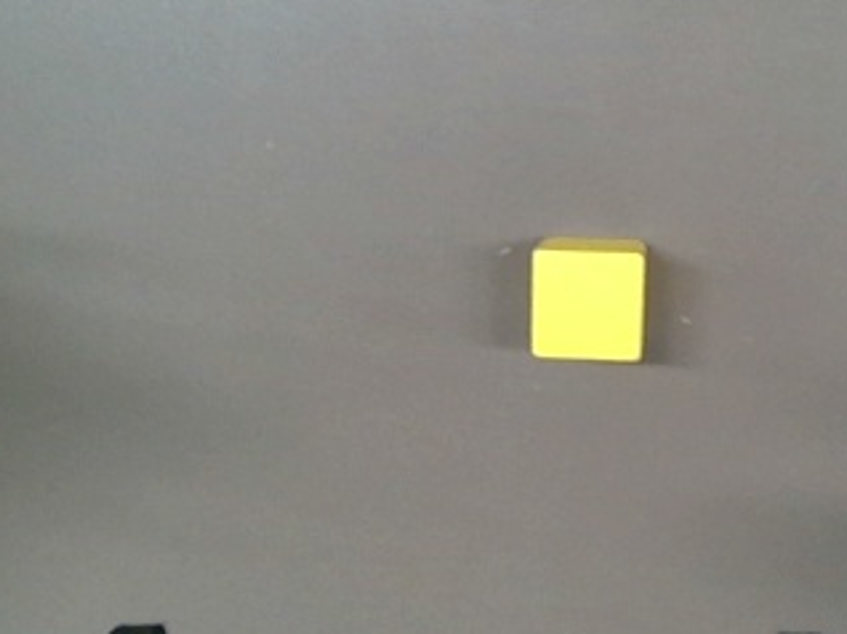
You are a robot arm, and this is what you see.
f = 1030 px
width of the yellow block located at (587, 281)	5.1 cm
